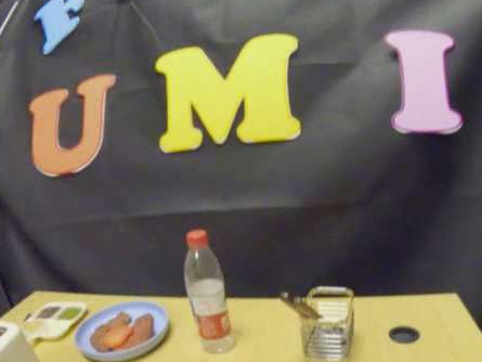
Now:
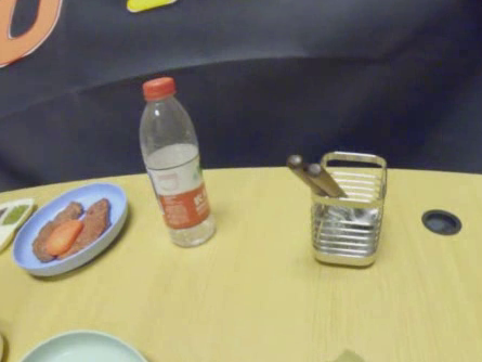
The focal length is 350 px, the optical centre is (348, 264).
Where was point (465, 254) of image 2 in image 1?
[421, 356]
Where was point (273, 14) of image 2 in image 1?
[273, 164]
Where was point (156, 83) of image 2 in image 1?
[195, 235]
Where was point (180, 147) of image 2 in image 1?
[211, 282]
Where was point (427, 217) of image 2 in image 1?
[393, 331]
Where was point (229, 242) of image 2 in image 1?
[244, 351]
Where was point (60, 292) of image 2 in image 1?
out of view
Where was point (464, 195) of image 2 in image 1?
[425, 313]
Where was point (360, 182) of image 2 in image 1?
[335, 308]
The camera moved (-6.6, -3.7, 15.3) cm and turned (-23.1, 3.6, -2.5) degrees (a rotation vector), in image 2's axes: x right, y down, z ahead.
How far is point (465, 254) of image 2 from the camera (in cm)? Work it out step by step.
Same point in image 1: (421, 356)
Lens distortion: too large to triangulate
Depth ≈ 43.2 cm
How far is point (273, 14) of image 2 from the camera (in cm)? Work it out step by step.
Same point in image 1: (273, 164)
Lens distortion: too large to triangulate
Depth ≈ 44.5 cm
